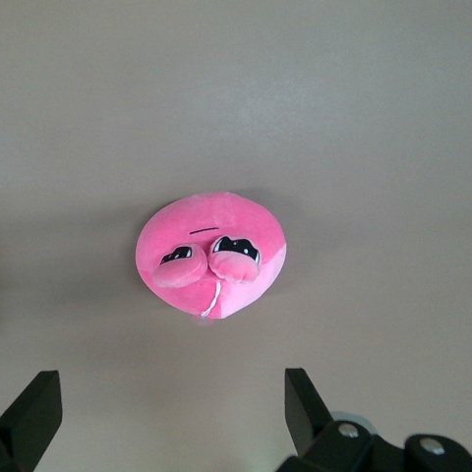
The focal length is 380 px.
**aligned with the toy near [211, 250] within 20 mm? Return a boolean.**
False

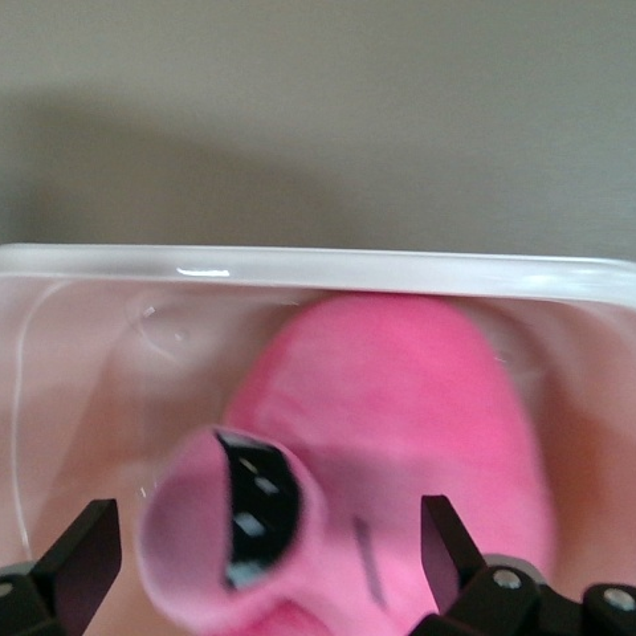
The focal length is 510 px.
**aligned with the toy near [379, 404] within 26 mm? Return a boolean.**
False

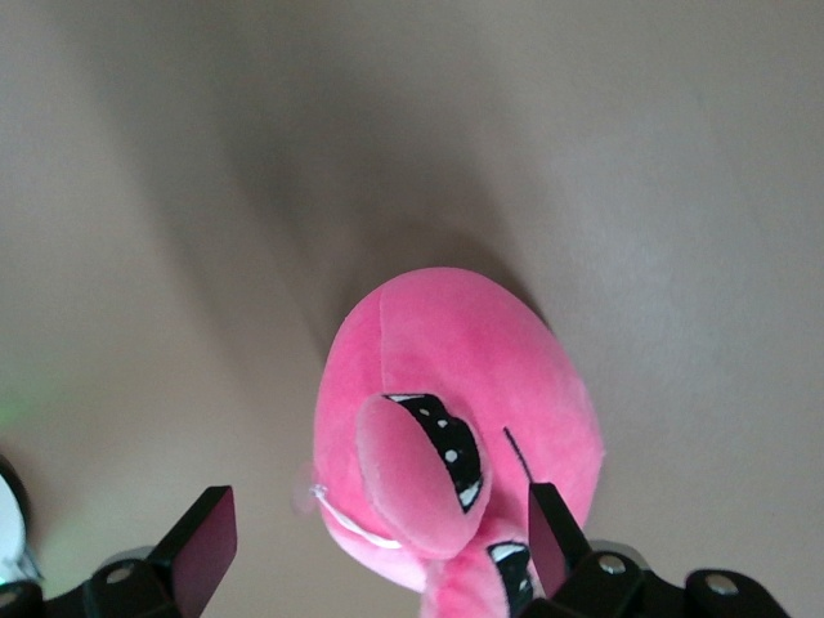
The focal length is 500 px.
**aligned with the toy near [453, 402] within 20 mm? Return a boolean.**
False

